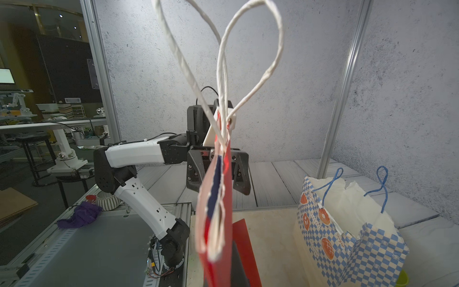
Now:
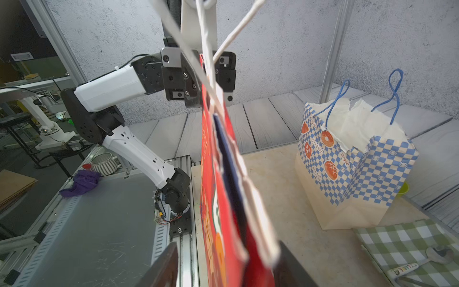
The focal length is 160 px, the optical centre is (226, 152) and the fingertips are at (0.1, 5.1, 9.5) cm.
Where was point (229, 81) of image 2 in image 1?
[240, 175]
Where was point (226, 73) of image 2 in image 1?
[237, 167]
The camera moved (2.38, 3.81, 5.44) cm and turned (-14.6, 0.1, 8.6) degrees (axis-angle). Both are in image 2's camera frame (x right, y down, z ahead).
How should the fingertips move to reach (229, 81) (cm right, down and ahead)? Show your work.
In image 1: (240, 175)
Lens distortion: small, but non-square pixels can throw off triangulation
Depth by eye ≈ 22.6 cm
Right of the camera ≈ 0.4 cm
Down from the camera ≈ -9.3 cm
Offset = (right, down, depth) - fingertips = (0.4, -9.3, 22.6) - (0.1, 5.1, 9.5) = (0.3, -14.4, 13.1) cm
Between the fingers? no
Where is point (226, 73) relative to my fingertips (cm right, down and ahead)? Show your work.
In image 1: (237, 167)
Lens distortion: small, but non-square pixels can throw off triangulation
Depth by eye ≈ 21.7 cm
Right of the camera ≈ -0.1 cm
Down from the camera ≈ -10.0 cm
Offset = (right, down, depth) - fingertips = (-0.1, -10.0, 21.7) - (0.1, 5.1, 9.5) = (-0.2, -15.1, 12.2) cm
Between the fingers? no
